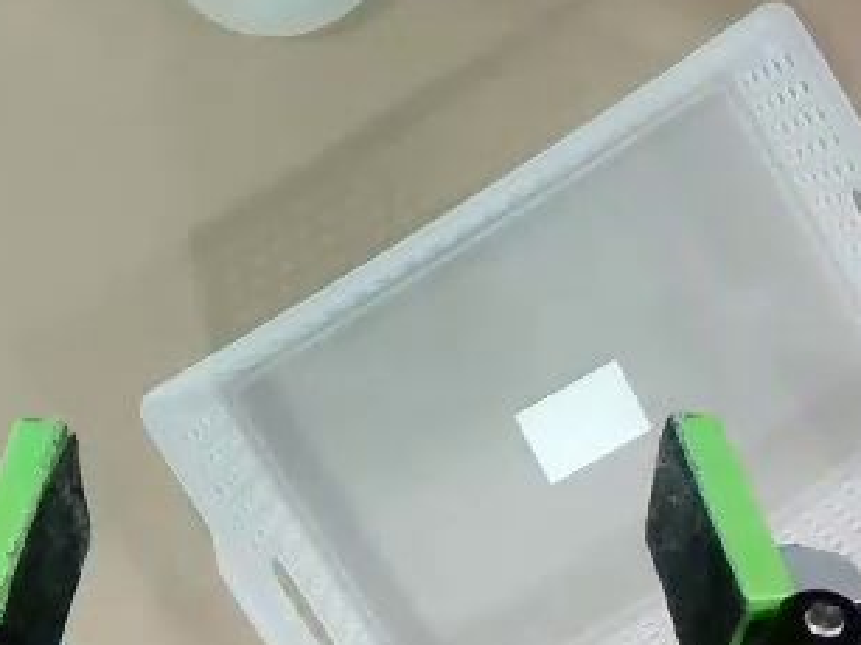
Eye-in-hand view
Does the white label stretch wider than 4 inches?
Nope
what depth is the white label at
Answer in inches. Just the number.
16.8
